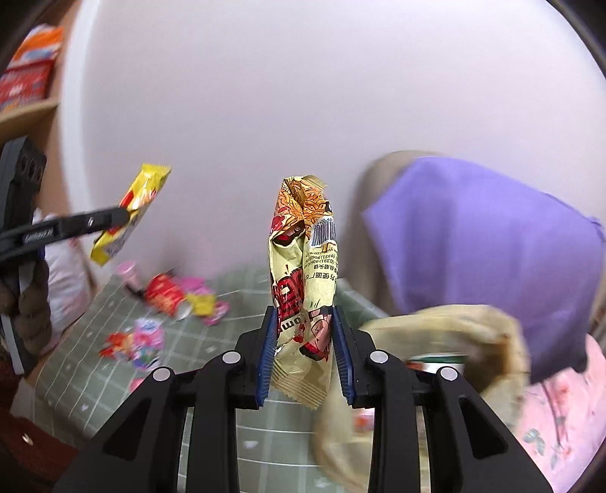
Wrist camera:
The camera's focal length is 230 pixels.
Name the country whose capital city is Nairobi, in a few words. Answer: Kenya
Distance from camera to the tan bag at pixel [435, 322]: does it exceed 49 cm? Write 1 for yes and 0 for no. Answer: 0
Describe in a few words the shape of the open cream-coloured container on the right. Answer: rounded, with a wide opening
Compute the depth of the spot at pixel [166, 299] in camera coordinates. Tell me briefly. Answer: Around 37.0 cm.
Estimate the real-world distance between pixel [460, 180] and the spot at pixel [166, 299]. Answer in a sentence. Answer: My estimate is 53.6 cm.
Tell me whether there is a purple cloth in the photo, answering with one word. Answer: Yes
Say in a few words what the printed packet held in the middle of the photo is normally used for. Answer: packaging food or snacks
